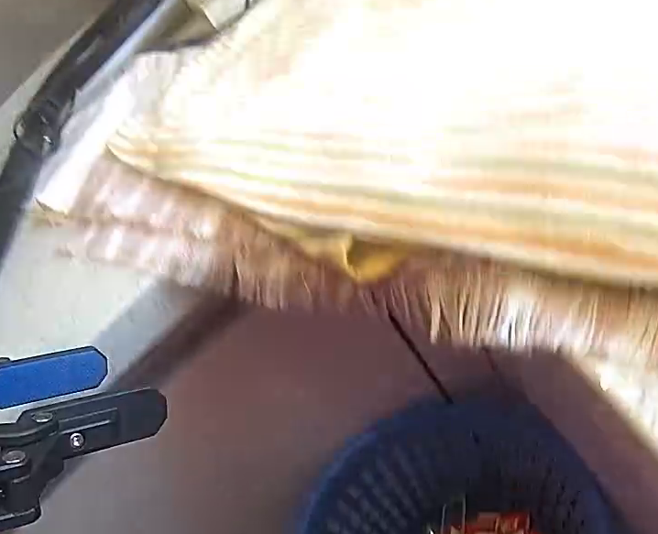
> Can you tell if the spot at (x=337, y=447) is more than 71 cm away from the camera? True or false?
False.
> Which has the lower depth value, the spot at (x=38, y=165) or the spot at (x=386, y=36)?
The spot at (x=386, y=36).
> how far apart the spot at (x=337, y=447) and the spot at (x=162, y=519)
Around 16.0 cm.
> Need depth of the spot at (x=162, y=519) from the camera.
Around 40.2 cm.
